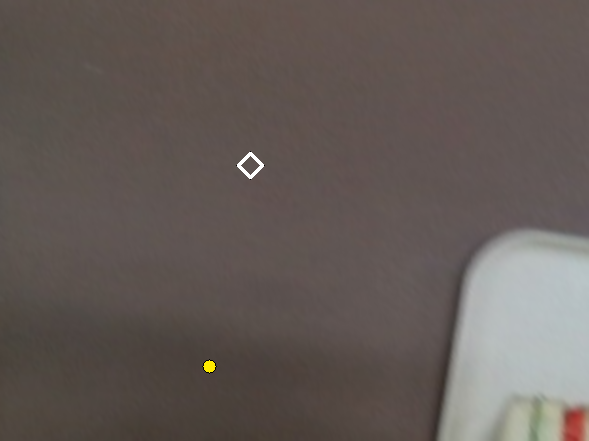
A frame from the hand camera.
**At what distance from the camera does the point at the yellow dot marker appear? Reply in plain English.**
Its depth is about 0.403 m.

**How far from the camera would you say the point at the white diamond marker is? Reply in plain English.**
It's roughly 0.410 m from the lens.

